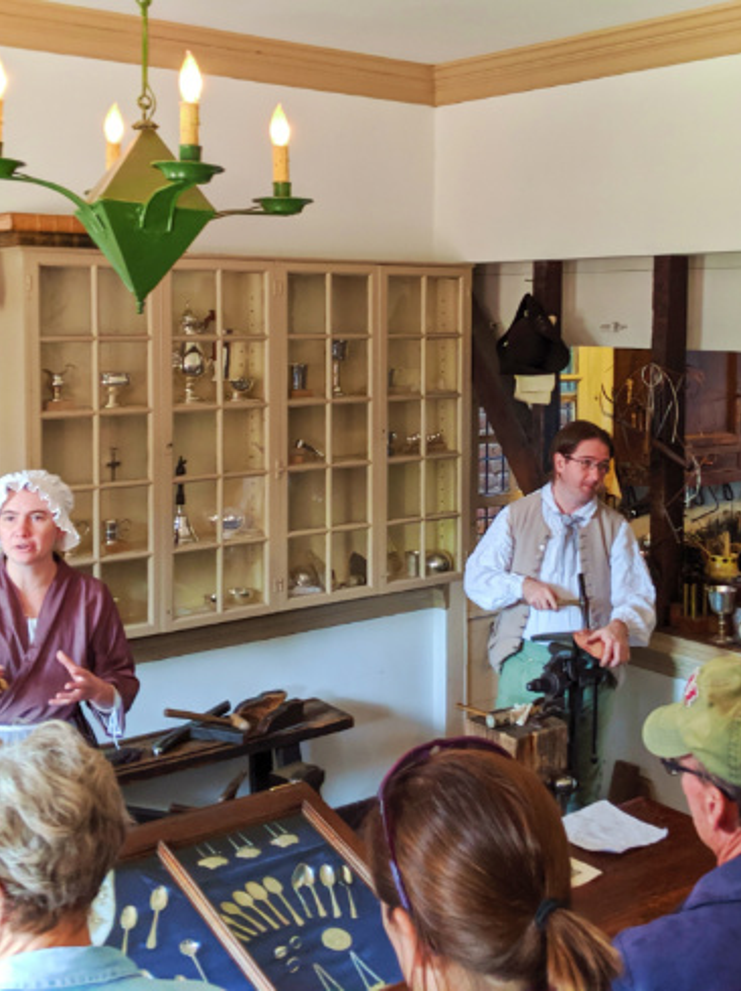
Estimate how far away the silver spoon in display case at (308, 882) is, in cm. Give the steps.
Edge pixels: (300, 862), (316, 917)
True span ≈ 12.4 cm
Apparent span = √((316 - 300)² + (917 - 862)²) = 57 px
Focal length ≈ 1310 px
Distance from the camera = focal length × true span / apparent span = 1310 × 12.4 / 57 = 285.0 cm
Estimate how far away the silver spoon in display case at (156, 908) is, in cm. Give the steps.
Edge pixels: (161, 885), (148, 950)
True span ≈ 13.9 cm
Apparent span = √((161 - 148)² + (950 - 885)²) = 66 px
Distance from the camera = focal length × true span / apparent span = 1310 × 13.9 / 66 = 275.9 cm
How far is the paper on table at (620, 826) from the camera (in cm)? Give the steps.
Edge pixels: (563, 818), (667, 834)
True span ≈ 26.3 cm
Apparent span = √((667 - 563)² + (834 - 818)²) = 105 px
Distance from the camera = focal length × true span / apparent span = 1310 × 26.3 / 105 = 328.1 cm
